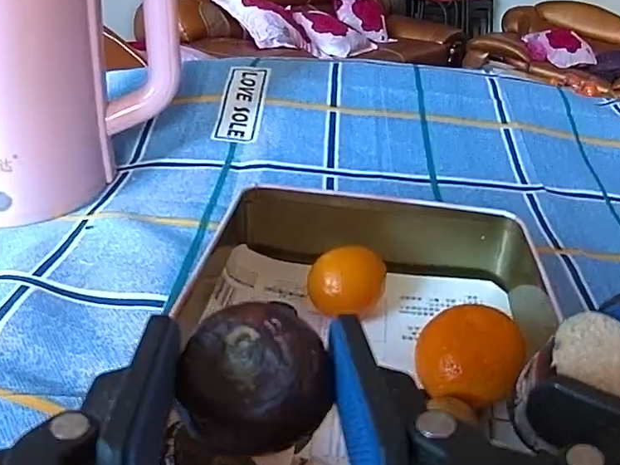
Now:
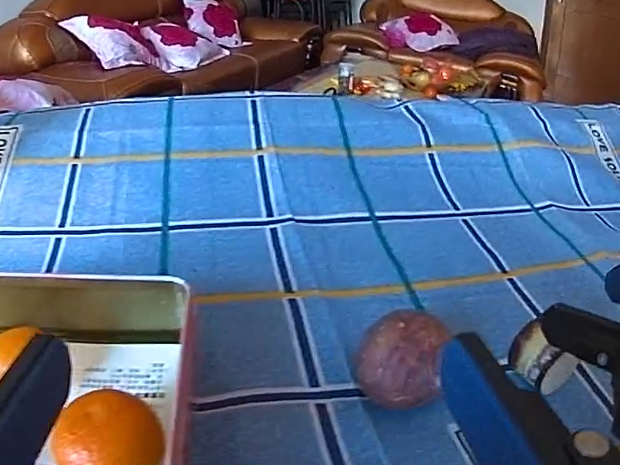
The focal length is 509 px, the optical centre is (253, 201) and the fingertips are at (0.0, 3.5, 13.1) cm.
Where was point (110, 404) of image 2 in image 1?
[488, 316]
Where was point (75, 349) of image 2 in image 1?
[389, 278]
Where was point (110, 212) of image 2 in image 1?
[377, 161]
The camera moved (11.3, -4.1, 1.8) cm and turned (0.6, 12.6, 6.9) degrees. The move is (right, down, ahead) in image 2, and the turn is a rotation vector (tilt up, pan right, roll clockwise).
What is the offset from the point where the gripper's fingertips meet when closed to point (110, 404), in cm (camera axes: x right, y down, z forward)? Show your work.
Match in image 1: (488, 316)
Lens distortion: too large to triangulate
Estimated depth: about 18.2 cm
Right of the camera: about -5.6 cm
Down from the camera: about 8.0 cm
From the fingertips = (right, down, depth) - fingertips = (-5.6, 8.0, 18.2) - (0.0, 3.5, 13.1) = (-5.6, 4.5, 5.1) cm
Is that point where the fingertips would close? no
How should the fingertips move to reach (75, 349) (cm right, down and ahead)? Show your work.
Match in image 1: (389, 278)
Lens distortion: too large to triangulate
Estimated depth: about 25.6 cm
Right of the camera: about -9.7 cm
Down from the camera: about 8.0 cm
From the fingertips = (right, down, depth) - fingertips = (-9.7, 8.0, 25.6) - (0.0, 3.5, 13.1) = (-9.7, 4.5, 12.5) cm
Is that point where the fingertips would close? no
